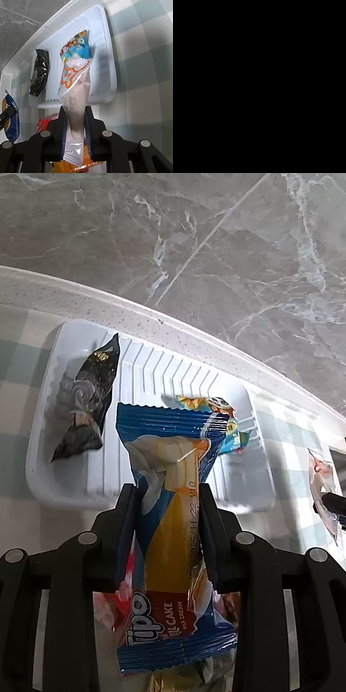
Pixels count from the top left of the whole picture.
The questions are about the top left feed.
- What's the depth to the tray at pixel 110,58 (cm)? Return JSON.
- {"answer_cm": 18.3}
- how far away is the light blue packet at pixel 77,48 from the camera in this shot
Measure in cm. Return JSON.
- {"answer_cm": 22.8}
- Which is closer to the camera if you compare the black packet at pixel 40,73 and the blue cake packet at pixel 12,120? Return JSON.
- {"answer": "blue cake packet"}
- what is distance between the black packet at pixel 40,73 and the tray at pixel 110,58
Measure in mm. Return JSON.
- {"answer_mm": 222}
